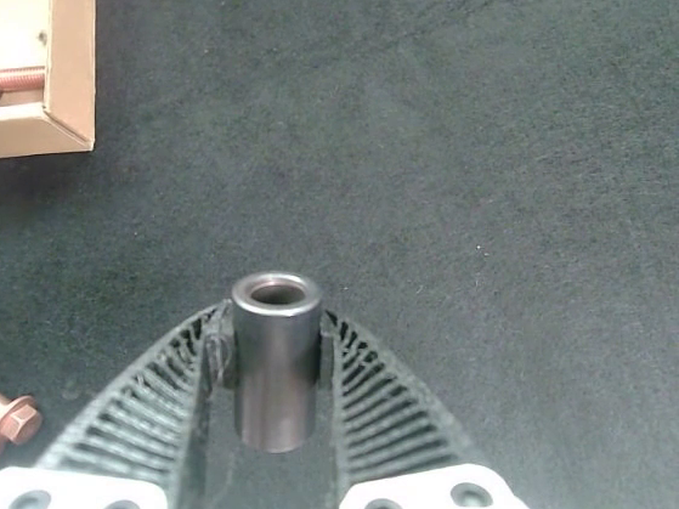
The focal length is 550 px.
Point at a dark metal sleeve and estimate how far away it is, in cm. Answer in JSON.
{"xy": [275, 375], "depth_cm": 11.9}
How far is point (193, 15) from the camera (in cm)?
26.7
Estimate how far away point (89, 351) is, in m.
0.245
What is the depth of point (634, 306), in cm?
21.7
